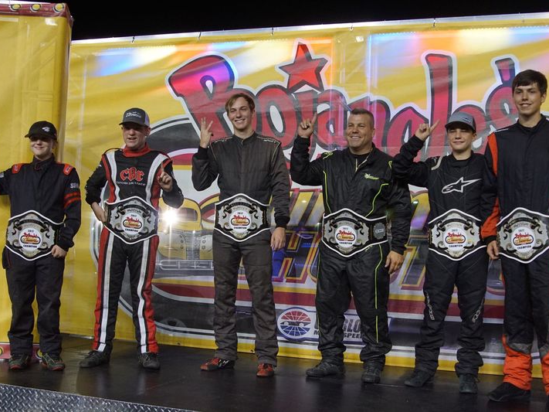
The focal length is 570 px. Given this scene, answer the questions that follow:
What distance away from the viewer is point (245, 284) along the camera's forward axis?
13.9 feet

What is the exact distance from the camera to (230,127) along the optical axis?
172 inches

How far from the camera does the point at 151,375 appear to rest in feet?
10.6

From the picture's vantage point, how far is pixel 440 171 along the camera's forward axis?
10.9ft

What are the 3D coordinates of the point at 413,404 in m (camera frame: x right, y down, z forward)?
(0.68, 0.97, 2.80)

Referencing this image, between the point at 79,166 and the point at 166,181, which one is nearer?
the point at 166,181

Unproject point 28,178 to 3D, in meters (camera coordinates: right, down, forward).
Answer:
(-1.47, -0.17, 3.43)

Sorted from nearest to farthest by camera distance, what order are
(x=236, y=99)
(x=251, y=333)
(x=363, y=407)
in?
(x=363, y=407), (x=236, y=99), (x=251, y=333)

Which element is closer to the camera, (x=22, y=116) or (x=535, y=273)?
(x=535, y=273)

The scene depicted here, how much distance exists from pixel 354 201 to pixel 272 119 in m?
1.19

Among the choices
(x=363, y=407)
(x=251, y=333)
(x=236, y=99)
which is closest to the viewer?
(x=363, y=407)

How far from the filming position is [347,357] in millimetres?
3963

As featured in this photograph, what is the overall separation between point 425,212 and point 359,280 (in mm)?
942

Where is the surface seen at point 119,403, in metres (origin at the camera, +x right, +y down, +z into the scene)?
(-0.69, 0.88, 2.56)

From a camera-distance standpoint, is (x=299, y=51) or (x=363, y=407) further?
(x=299, y=51)

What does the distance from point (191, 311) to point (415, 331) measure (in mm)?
1636

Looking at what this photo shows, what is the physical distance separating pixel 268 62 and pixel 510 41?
169 centimetres

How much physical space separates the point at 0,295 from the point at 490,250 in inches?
115

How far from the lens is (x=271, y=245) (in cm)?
347

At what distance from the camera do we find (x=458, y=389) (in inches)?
124

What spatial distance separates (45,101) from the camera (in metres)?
3.66

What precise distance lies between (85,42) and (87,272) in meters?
1.86

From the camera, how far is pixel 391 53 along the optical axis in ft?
13.3
